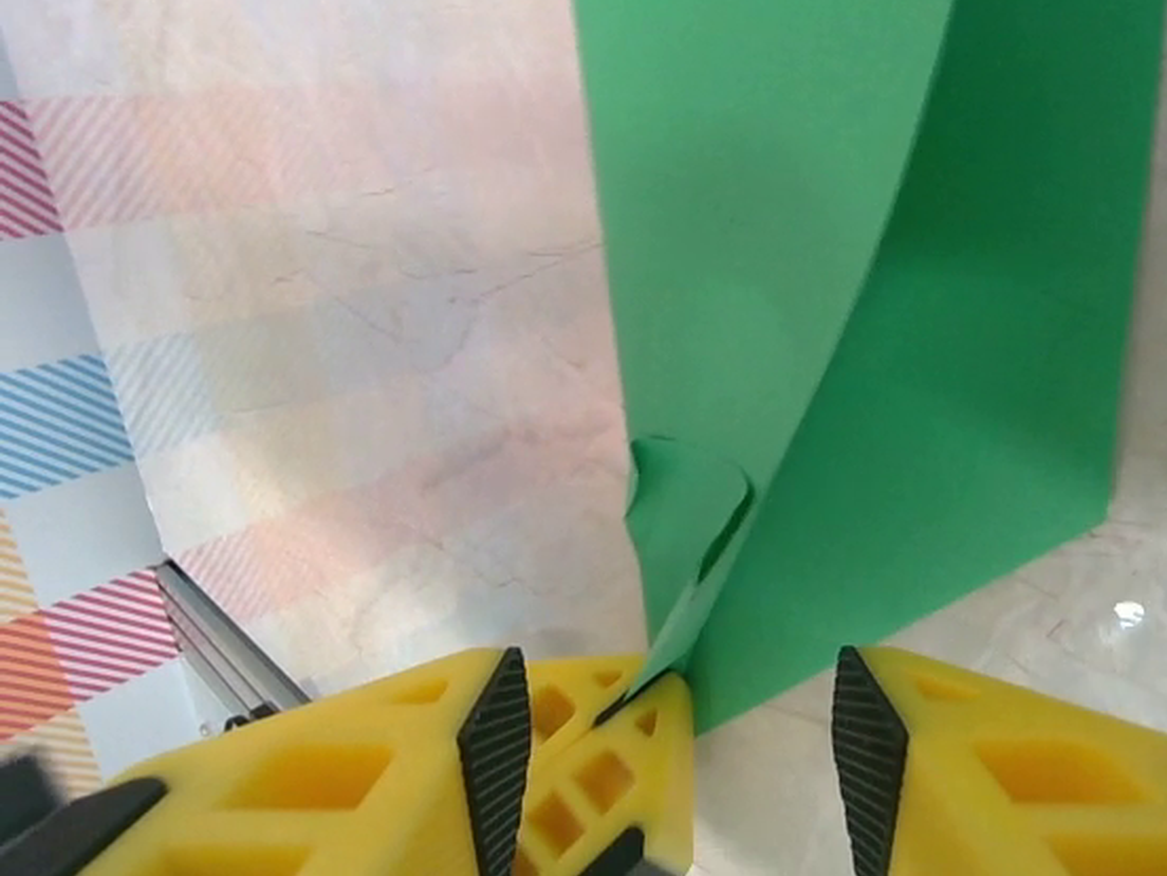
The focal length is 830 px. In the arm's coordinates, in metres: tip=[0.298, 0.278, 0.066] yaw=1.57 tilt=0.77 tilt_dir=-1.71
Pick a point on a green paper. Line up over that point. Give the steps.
Green paper: at (810, 134)
Spot straight below the gripper: (923, 506)
Offset right in the picture ≈ -0.024 m
Offset up in the picture ≈ 0.055 m
Picture right, in the arm's axes = (cos(yaw), sin(yaw)) = (cos(1.57), sin(1.57)) = (0.001, 1.000)
Picture up, in the arm's axes = (-sin(yaw), cos(yaw)) = (-1.000, 0.001)
Move = offset right × picture right + offset up × picture up = -0.024 × (0.001, 1.000) + 0.055 × (-1.000, 0.001) = (-0.055, -0.024) m
Target = tip + move = (0.298, 0.278) + (-0.055, -0.024) = (0.243, 0.254) m
Distance to move = √((-0.055)² + (-0.024)²) = 0.060 m
Lined up before the move (within 0.02 m)? 0.060 ≥ 0.02, so no
